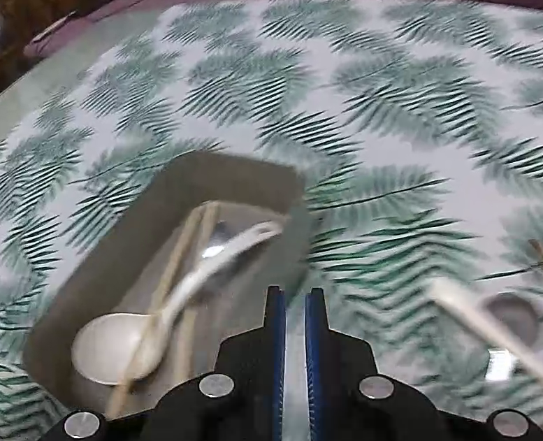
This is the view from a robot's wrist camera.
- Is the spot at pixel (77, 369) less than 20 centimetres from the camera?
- no
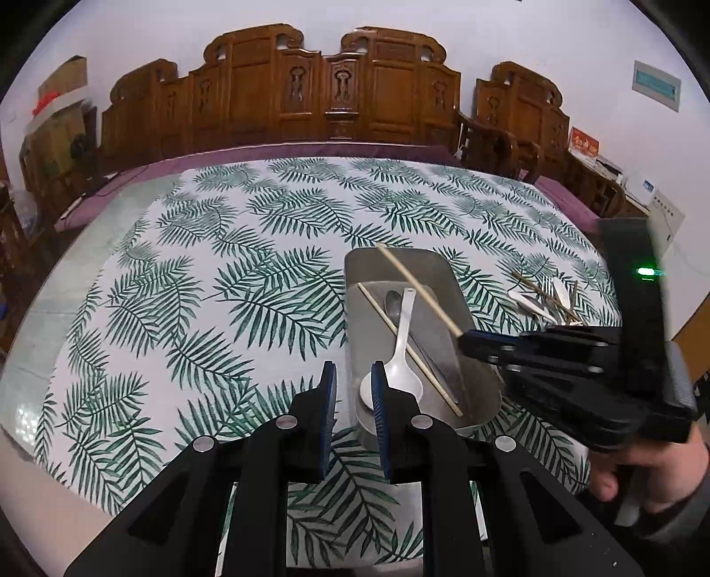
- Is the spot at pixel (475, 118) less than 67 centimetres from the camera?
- no
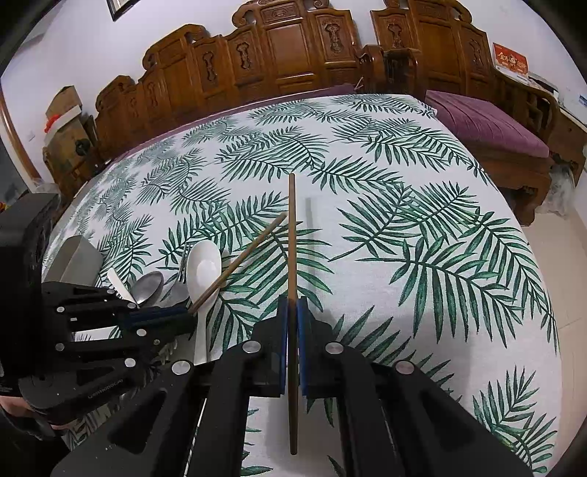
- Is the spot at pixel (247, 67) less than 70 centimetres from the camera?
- no
